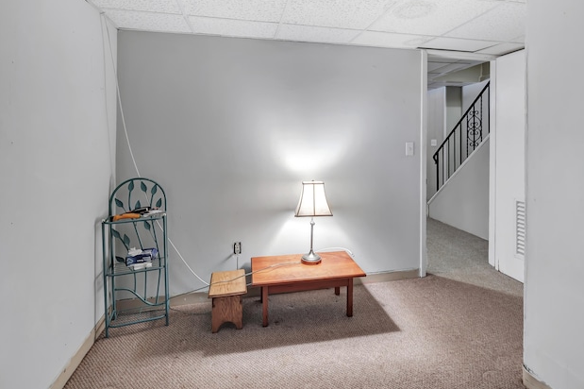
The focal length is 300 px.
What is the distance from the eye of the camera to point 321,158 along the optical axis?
9.27ft

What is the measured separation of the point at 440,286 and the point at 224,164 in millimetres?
2356

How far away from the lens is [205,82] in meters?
2.54

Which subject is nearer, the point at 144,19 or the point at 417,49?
the point at 144,19

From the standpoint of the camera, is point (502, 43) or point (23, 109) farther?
point (502, 43)

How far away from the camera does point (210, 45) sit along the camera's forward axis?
8.29 feet

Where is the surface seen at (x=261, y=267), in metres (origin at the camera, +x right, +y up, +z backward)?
(-0.25, -0.60, -2.46)

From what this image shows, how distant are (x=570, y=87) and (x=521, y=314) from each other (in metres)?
1.81

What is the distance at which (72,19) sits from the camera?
1.78 metres

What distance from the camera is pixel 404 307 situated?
8.32 feet

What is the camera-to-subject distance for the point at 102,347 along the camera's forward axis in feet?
6.53

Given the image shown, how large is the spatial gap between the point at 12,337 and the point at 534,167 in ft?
8.66

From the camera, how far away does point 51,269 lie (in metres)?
1.57

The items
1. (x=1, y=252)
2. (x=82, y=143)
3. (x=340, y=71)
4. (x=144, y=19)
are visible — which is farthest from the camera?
(x=340, y=71)

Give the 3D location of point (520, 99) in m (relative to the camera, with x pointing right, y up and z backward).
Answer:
(2.23, 0.93, -2.99)

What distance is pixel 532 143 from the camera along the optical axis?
164 centimetres

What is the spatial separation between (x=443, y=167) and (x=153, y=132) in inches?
229

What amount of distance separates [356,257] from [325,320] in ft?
2.66

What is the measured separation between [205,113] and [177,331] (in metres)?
1.73

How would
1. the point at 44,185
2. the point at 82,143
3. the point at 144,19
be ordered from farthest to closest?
the point at 144,19 → the point at 82,143 → the point at 44,185

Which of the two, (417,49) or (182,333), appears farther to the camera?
(417,49)

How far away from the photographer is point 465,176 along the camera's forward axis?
198 inches

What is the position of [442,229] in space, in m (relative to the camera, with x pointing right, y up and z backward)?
(2.54, -0.60, -5.10)
